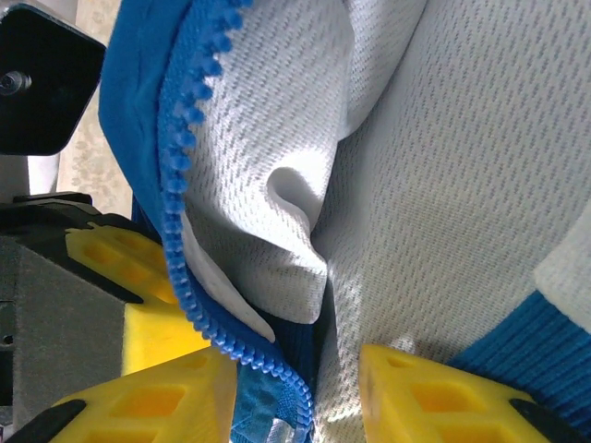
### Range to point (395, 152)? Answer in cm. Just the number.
9.1

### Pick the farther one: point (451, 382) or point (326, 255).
point (326, 255)

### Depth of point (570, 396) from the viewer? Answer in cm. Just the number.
6.5

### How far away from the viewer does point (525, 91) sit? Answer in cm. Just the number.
7.3

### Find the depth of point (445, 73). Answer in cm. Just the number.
8.3

